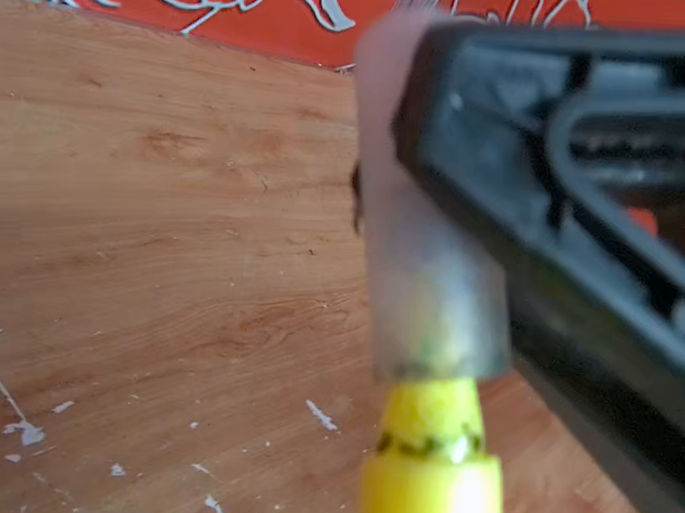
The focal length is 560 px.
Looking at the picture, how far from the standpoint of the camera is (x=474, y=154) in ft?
0.173

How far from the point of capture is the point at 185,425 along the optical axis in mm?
339

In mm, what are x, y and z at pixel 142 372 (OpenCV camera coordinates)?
(-117, 67, 350)

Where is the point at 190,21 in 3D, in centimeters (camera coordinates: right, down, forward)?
(-15.9, -23.6, 67.7)

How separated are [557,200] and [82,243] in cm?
38.7

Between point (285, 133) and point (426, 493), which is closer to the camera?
point (426, 493)

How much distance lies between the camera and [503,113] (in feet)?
0.177

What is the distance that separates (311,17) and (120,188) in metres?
0.418

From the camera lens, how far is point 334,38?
2.670 ft

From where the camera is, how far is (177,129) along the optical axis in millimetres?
529

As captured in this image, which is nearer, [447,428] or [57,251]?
[447,428]

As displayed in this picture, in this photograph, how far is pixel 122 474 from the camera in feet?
0.994

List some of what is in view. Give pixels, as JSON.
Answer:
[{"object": "cap", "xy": [432, 295]}]

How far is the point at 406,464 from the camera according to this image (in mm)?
49

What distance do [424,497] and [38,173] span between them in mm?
426

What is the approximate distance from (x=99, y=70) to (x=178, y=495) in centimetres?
35.9

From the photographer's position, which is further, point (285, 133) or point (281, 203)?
point (285, 133)

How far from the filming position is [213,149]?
0.538m
